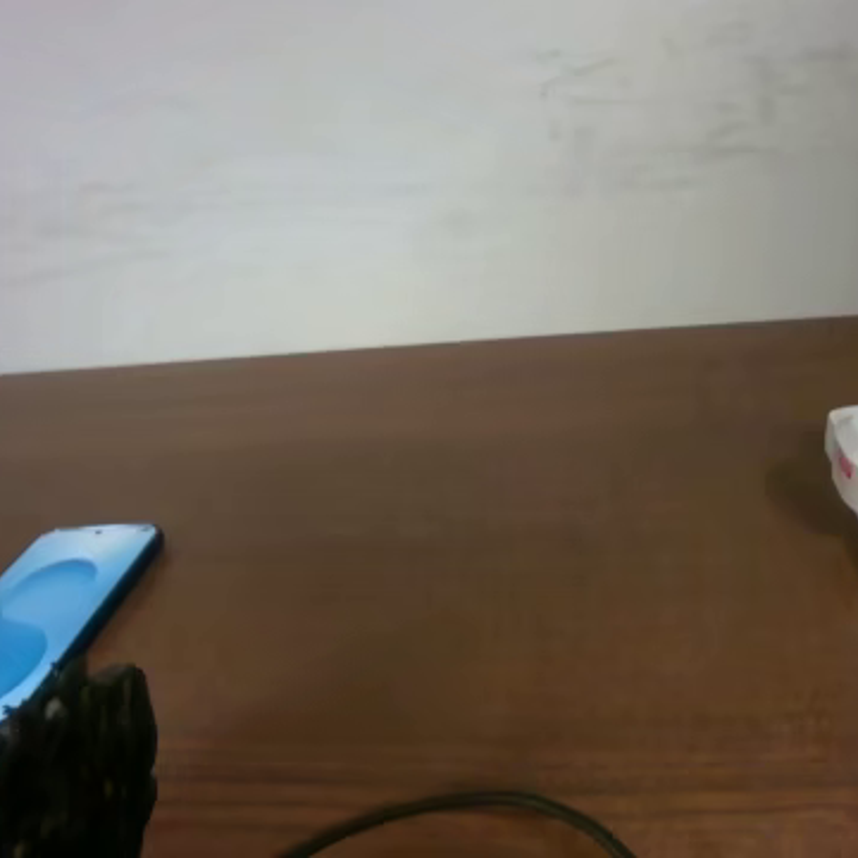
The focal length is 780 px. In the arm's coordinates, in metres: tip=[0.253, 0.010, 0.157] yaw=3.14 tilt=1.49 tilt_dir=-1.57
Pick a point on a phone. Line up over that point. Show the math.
Phone: pixel (29, 623)
Spot straight below the gripper: below the picture
Gap right in the picture ≈ -0.255 m
Gap up in the picture ≈ 0.207 m
Picture right, in the arm's axes = (cos(yaw), sin(yaw)) = (cos(3.14), sin(3.14)) = (-1.000, 0.002)
Picture up, in the arm's axes = (-sin(yaw), cos(yaw)) = (-0.002, -1.000)
Move = gap right × picture right + gap up × picture up = -0.255 × (-1.000, 0.002) + 0.207 × (-0.002, -1.000) = (0.255, -0.208) m
Goal = tip + move = (0.253, 0.010) + (0.255, -0.208) = (0.508, -0.198) m
Distance to move = √(0.255² + (-0.208)²) = 0.329 m
Lined up before moving (within 0.02 m)? 0.329 ≥ 0.02, so no
